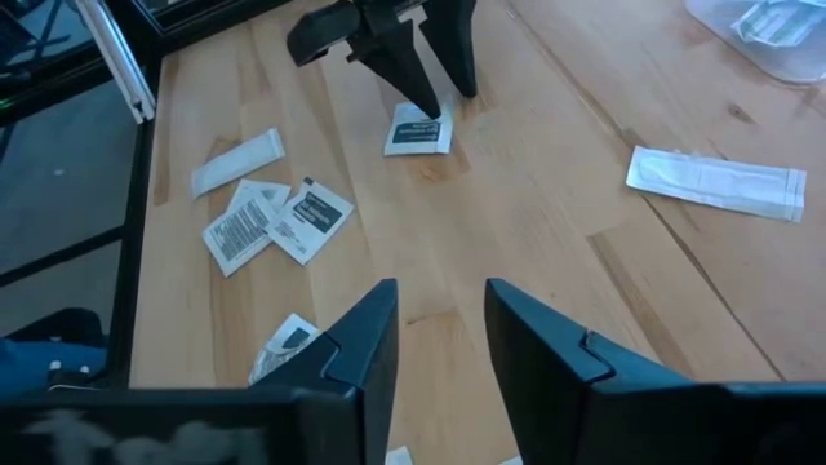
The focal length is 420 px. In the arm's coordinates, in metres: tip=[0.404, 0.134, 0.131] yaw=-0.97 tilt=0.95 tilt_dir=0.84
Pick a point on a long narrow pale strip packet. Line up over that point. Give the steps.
Long narrow pale strip packet: pixel (755, 189)
Going straight down, the gripper lands at: (512, 395)
Offset right in the image ≈ 0.153 m
Offset up in the image ≈ 0.108 m
Image right, in the arm's axes = (cos(yaw), sin(yaw)) = (cos(-0.97), sin(-0.97)) = (0.565, -0.825)
Image up, in the arm's axes = (-sin(yaw), cos(yaw)) = (0.825, 0.565)
Move = offset right × image right + offset up × image up = 0.153 × (0.565, -0.825) + 0.108 × (0.825, 0.565) = (0.176, -0.065) m
New position = tip + move = (0.404, 0.134) + (0.176, -0.065) = (0.580, 0.069) m
Distance to move = √(0.176² + (-0.065)²) = 0.188 m
Lined up already (within 0.02 m)? 0.188 ≥ 0.02, so no
